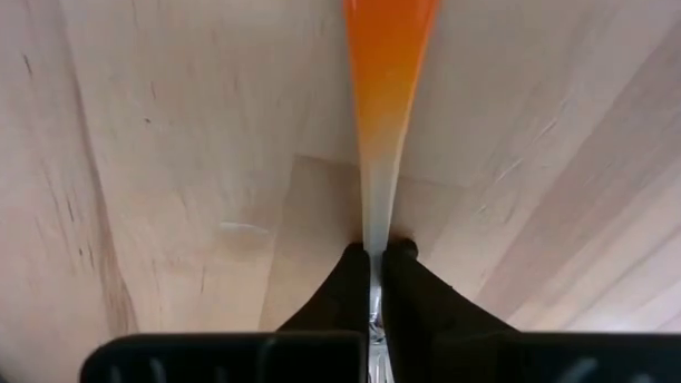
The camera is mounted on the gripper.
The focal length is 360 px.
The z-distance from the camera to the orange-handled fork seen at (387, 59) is 7.3 centimetres.
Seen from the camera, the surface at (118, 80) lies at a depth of 7.7 centimetres.
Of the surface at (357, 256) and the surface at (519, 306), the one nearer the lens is the surface at (357, 256).
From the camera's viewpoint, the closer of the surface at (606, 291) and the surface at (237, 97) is the surface at (237, 97).
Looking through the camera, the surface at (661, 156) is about 9.0 centimetres away.
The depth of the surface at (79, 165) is 9.0 centimetres.
